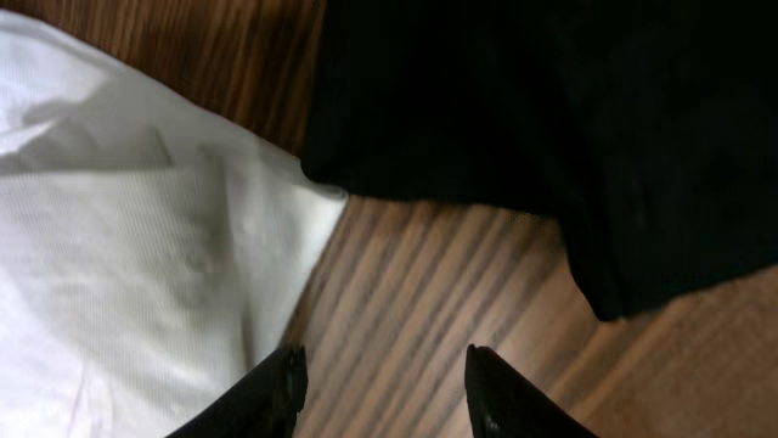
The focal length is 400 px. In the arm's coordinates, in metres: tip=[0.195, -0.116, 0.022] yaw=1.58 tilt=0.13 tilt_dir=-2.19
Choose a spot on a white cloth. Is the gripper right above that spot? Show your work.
White cloth: pixel (168, 219)
Spot straight below the gripper: (396, 287)
Gap right in the image ≈ -0.074 m
Gap up in the image ≈ 0.021 m
Image right, in the arm's axes = (cos(yaw), sin(yaw)) = (cos(1.58), sin(1.58)) = (-0.009, 1.000)
Image up, in the arm's axes = (-sin(yaw), cos(yaw)) = (-1.000, -0.009)
Move = gap right * image right + gap up * image up = -0.074 * (-0.009, 1.000) + 0.021 * (-1.000, -0.009) = (-0.020, -0.074) m
Goal = tip + move = (0.195, -0.116) + (-0.020, -0.074) = (0.175, -0.190) m
Distance to move = sqrt((-0.020)^2 + (-0.074)^2) = 0.077 m
Lined up (within 0.02 m)? 0.077 >= 0.02, so no
